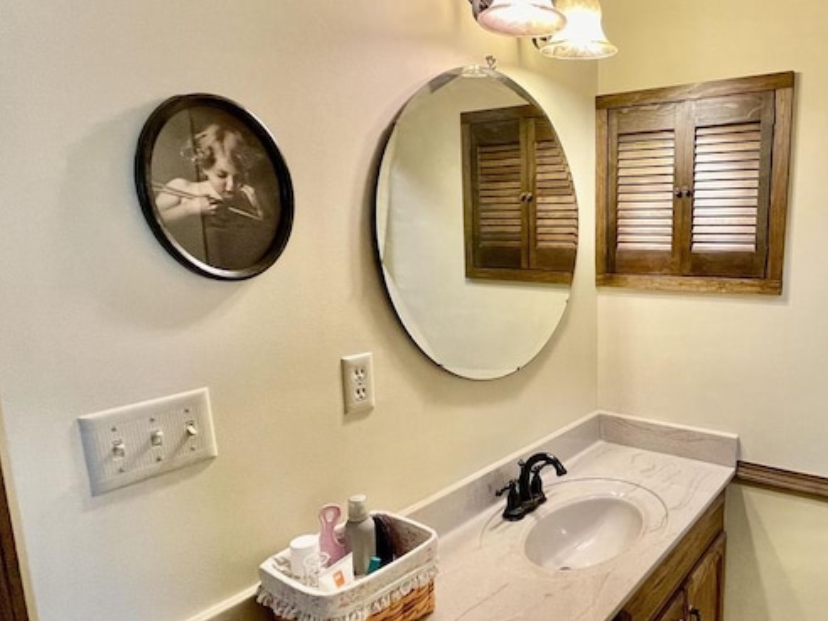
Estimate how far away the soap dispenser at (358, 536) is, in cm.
117.9
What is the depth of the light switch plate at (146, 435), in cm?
97.4
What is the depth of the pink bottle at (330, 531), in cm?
116.0
